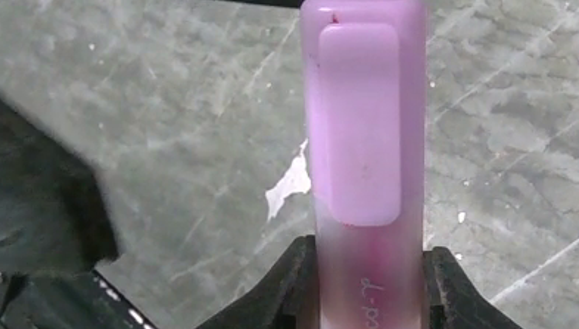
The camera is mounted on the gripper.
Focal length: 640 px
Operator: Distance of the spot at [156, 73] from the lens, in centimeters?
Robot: Approximately 36.2 centimeters.
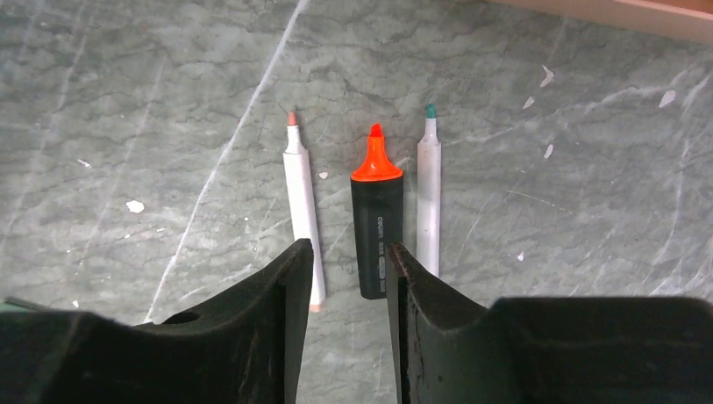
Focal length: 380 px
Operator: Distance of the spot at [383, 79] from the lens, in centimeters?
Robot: Approximately 19.1 centimeters.
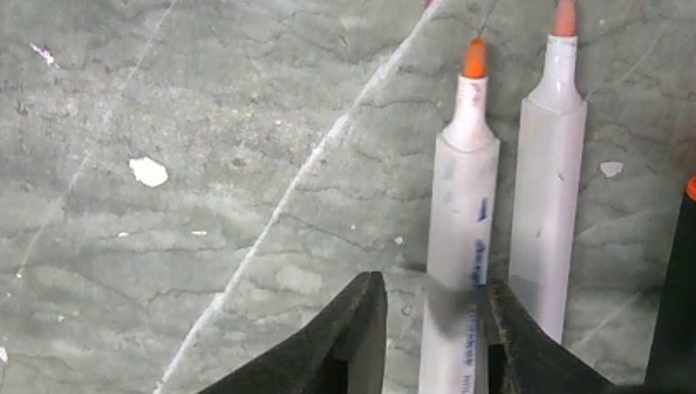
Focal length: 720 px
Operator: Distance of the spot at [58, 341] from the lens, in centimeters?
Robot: Approximately 18.7 centimeters.
